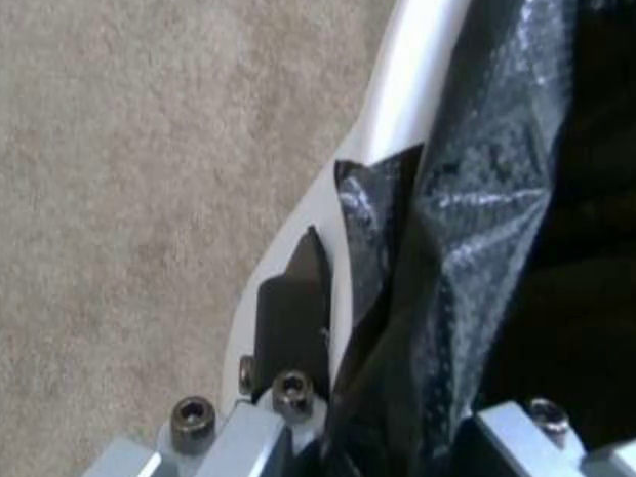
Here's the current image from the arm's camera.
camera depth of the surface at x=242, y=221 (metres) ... 0.47
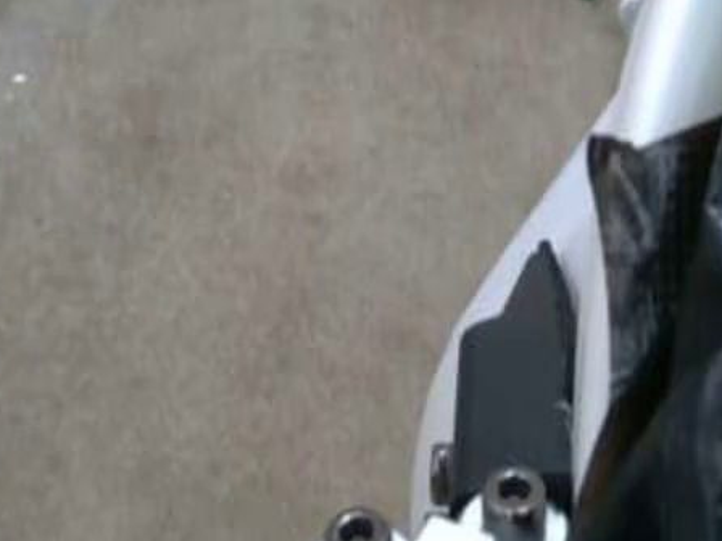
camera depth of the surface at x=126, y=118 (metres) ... 0.72
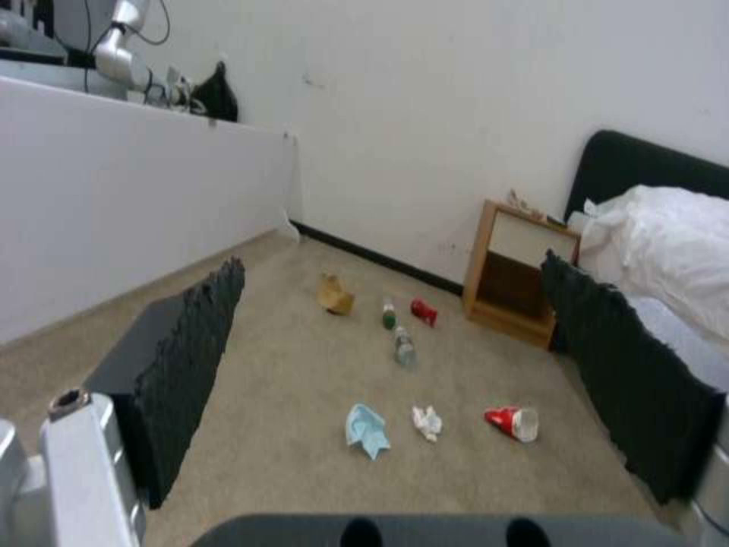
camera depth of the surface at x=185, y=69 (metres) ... 2.14
